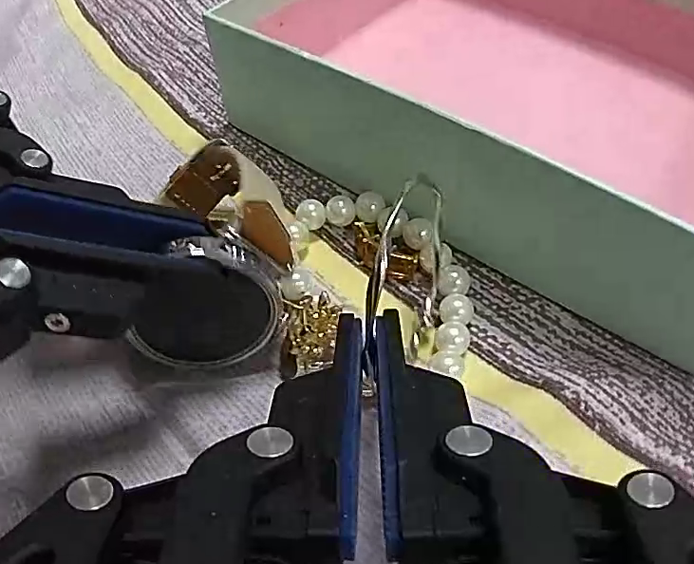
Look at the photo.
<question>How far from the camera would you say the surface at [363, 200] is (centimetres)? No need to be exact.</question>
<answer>18 centimetres</answer>
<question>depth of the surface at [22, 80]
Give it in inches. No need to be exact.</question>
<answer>9 inches</answer>
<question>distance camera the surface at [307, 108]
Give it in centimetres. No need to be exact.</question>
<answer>18 centimetres</answer>
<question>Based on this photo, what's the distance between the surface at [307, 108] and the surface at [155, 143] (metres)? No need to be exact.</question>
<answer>0.07 metres</answer>
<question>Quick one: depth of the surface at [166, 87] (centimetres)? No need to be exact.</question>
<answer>23 centimetres</answer>
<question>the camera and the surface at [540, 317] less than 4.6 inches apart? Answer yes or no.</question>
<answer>no</answer>
